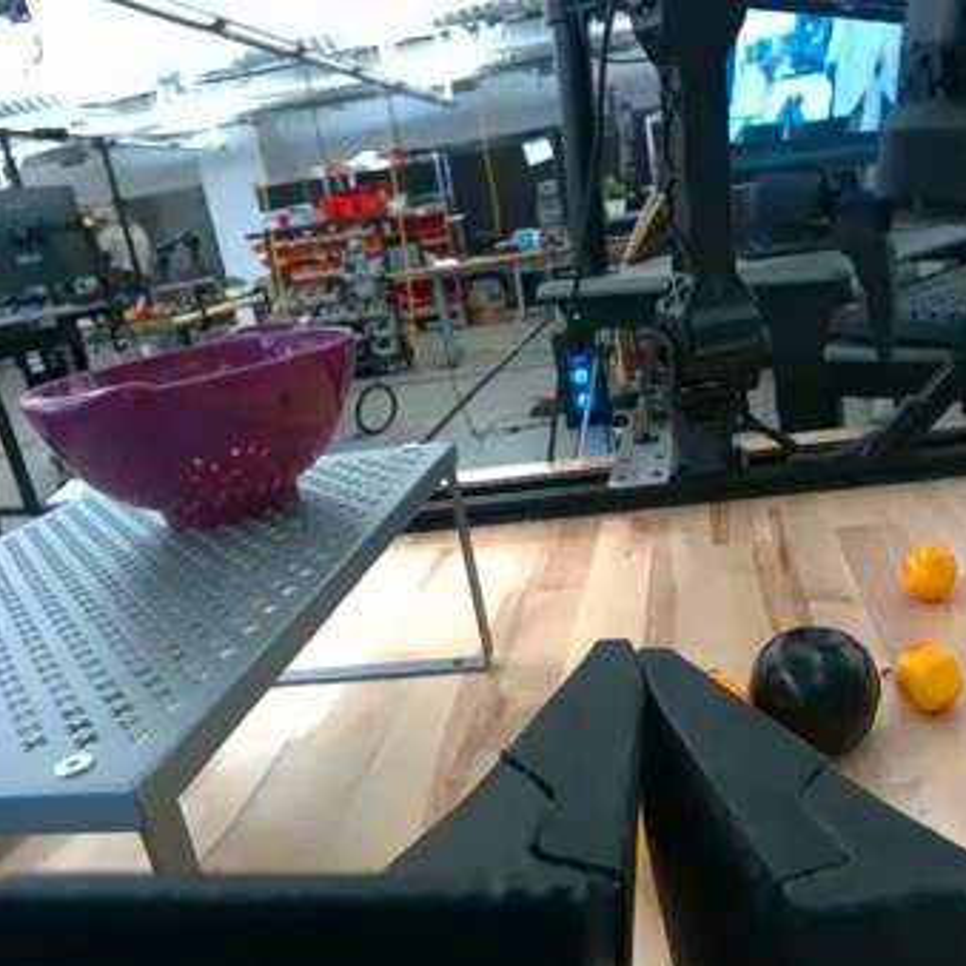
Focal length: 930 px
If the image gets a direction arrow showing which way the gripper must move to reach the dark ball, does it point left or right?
Right.

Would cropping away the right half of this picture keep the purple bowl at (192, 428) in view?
Yes.

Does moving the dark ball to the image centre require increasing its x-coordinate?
No.

